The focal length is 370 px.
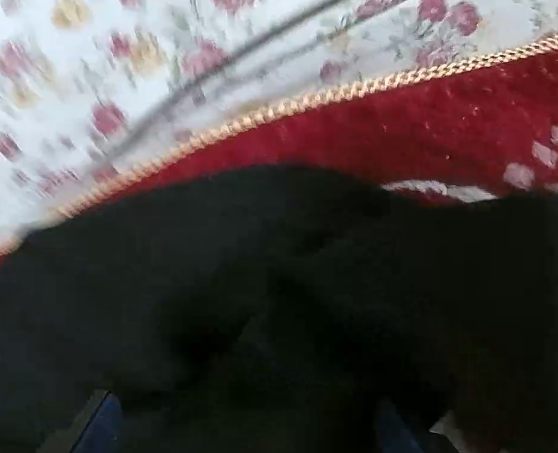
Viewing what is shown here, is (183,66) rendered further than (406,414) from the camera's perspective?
Yes

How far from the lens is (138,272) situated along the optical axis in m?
0.18

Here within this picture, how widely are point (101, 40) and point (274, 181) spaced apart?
5.80 inches

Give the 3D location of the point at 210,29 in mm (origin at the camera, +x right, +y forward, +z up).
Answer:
(-37, 199, 122)

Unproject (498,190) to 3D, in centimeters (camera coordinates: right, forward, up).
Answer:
(11.6, 17.1, 2.4)

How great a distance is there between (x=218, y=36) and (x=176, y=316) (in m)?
0.16

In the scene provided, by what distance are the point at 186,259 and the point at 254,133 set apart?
0.10 m

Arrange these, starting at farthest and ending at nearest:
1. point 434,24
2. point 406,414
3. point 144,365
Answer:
point 434,24 > point 144,365 > point 406,414

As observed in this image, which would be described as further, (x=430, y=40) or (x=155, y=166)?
(x=155, y=166)

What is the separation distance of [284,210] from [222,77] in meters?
0.10

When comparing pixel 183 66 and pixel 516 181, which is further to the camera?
pixel 183 66

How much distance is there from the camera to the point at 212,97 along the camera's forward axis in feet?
0.76

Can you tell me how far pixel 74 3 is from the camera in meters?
0.18

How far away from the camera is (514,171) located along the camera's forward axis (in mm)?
174

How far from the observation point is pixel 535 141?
7.16 inches

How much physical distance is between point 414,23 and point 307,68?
78 millimetres

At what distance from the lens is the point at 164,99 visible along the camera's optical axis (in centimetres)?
22.3

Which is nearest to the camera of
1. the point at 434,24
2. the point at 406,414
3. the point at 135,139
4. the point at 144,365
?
the point at 406,414

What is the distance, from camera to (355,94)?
233mm

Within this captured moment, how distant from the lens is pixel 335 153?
212 mm

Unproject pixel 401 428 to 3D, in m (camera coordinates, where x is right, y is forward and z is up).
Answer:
(0.036, 0.088, -0.054)

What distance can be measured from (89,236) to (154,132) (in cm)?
8.5

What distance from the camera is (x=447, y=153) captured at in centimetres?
19.1
